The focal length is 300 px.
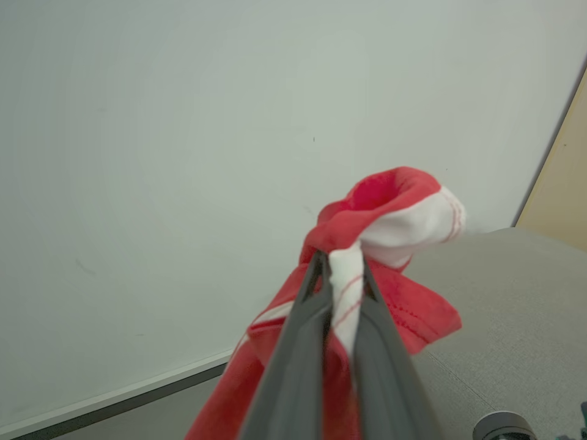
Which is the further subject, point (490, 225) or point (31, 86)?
point (490, 225)

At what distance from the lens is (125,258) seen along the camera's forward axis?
0.532 meters

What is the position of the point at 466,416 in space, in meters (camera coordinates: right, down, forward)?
(0.263, 0.303, 0.408)

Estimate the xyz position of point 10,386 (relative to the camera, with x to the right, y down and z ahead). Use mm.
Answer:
(-468, 275, 506)

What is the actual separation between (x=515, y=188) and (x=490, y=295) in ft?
3.104

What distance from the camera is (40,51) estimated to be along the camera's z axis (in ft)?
1.270

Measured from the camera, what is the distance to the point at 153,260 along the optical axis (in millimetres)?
557

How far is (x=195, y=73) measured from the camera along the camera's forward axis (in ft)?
1.583

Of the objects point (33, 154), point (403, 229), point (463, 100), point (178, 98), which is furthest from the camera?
point (463, 100)

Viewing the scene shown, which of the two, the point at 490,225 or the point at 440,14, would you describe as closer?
the point at 440,14

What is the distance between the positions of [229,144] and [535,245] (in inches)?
40.44

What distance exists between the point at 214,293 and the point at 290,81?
45.4 cm

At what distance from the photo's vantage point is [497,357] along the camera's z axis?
1.509ft

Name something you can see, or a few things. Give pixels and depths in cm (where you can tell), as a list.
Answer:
- garment (391, 207)
- seat (520, 305): 59.5 cm

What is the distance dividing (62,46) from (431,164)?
0.860 meters

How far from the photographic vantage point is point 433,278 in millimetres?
670

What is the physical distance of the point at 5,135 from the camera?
1.310ft

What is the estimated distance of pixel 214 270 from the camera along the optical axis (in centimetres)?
63.2
